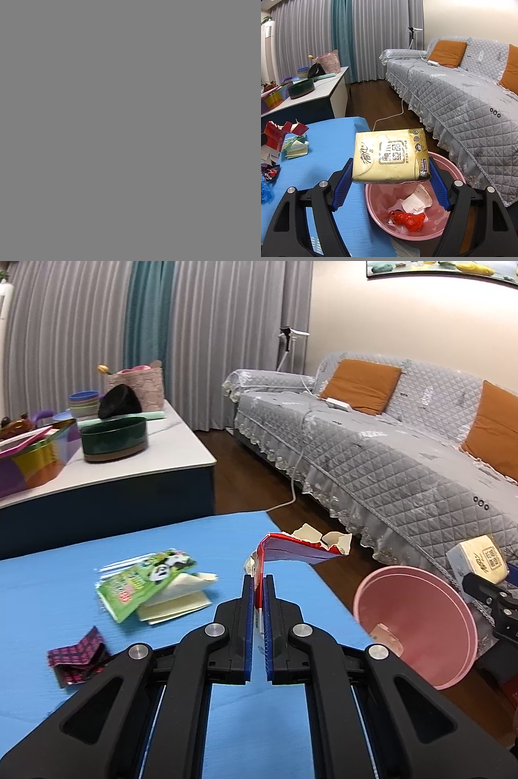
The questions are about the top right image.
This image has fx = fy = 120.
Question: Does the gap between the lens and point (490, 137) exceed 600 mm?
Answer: no

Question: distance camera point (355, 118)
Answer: 459 mm

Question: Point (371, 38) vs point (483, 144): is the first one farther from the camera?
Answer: yes

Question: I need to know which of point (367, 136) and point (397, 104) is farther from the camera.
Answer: point (397, 104)

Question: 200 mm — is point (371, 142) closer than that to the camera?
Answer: yes

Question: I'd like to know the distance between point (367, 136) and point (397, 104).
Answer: 1188 mm

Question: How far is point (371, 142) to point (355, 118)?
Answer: 367 mm

